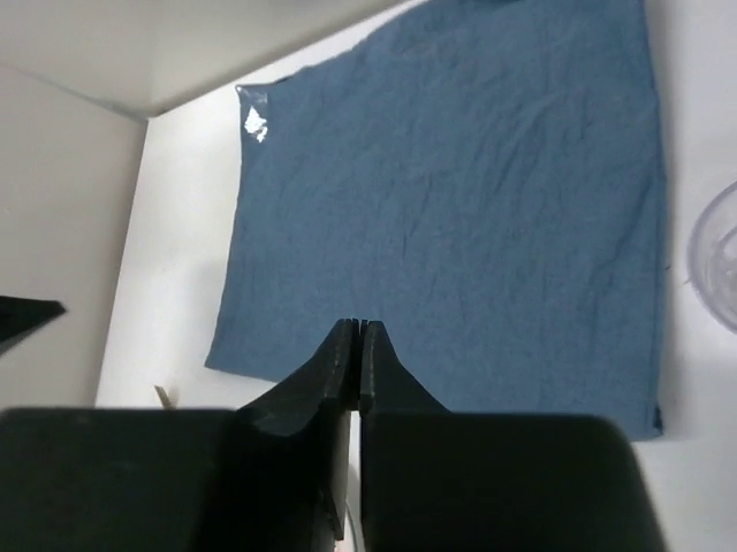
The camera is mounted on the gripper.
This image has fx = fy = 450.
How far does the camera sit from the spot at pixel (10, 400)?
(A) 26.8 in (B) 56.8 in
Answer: A
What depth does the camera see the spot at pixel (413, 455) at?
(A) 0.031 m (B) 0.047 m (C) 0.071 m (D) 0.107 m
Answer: A
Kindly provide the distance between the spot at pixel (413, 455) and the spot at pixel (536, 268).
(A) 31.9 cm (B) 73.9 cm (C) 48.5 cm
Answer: A
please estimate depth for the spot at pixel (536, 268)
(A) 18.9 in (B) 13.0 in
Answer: B
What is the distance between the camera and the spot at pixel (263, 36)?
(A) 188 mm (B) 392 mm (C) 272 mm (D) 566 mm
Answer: D
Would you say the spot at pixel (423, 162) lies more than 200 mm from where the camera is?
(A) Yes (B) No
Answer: A
